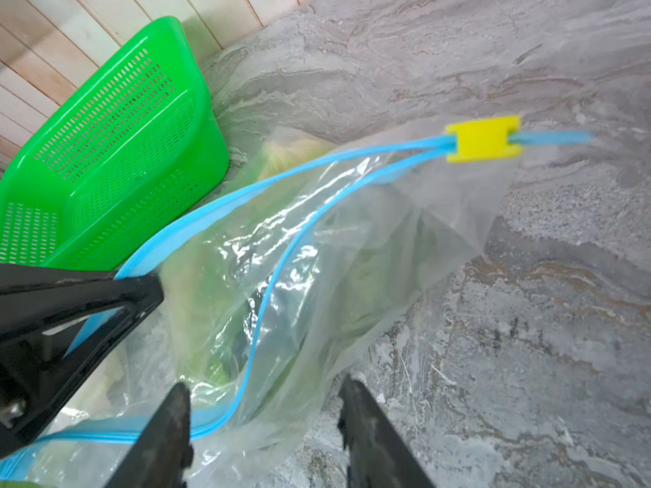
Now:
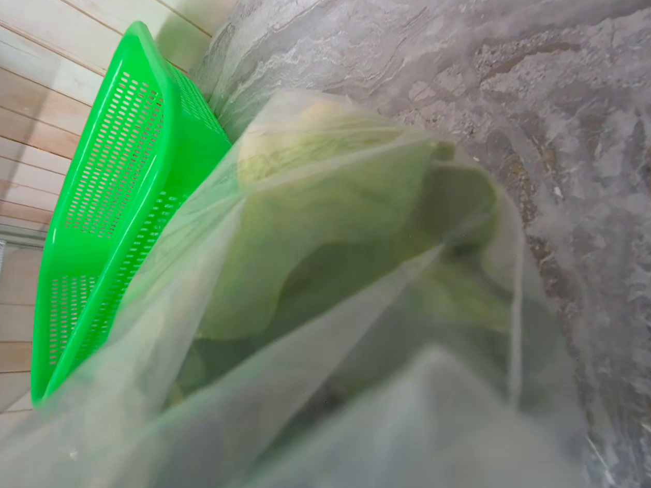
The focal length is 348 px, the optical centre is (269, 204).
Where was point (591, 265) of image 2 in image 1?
[431, 286]
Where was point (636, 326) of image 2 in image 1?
[442, 319]
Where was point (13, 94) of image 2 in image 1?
[17, 18]
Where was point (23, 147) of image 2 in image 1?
[3, 67]
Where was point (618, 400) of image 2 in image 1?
[424, 353]
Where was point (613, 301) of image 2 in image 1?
[436, 306]
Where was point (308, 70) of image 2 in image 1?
[300, 114]
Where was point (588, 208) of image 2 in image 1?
[438, 257]
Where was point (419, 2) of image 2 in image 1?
[386, 105]
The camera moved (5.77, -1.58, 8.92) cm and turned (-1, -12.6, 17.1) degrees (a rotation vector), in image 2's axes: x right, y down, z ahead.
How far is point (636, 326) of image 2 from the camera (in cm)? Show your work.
Match in image 1: (442, 319)
Lens distortion: small, but non-square pixels can throw off triangulation
Estimated depth: about 12.8 cm
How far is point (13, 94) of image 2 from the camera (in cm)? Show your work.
Match in image 1: (17, 18)
Lens distortion: small, but non-square pixels can throw off triangulation
Estimated depth: about 51.7 cm
